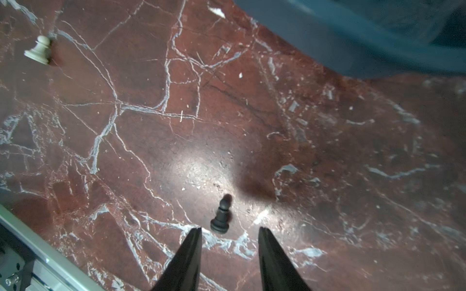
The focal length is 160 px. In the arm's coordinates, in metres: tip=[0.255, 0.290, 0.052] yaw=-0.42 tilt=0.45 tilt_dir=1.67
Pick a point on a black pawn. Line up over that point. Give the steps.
Black pawn: at (219, 223)
Going straight down, the gripper lands at: (241, 204)
Gap right in the image ≈ -0.017 m
Gap up in the image ≈ -0.012 m
Image right, in the arm's axes = (cos(yaw), sin(yaw)) = (cos(-0.42), sin(-0.42)) = (0.913, -0.408)
Image up, in the arm's axes = (-sin(yaw), cos(yaw)) = (0.408, 0.913)
Move = gap right × image right + gap up × image up = -0.017 × (0.913, -0.408) + (-0.012) × (0.408, 0.913) = (-0.020, -0.004) m
Target = tip + move = (0.255, 0.290) + (-0.020, -0.004) = (0.235, 0.286) m
Length of the move = √((-0.020)² + (-0.004)²) = 0.02040 m
Lined up before moving (within 0.02 m)? 0.02040 ≥ 0.02, so no
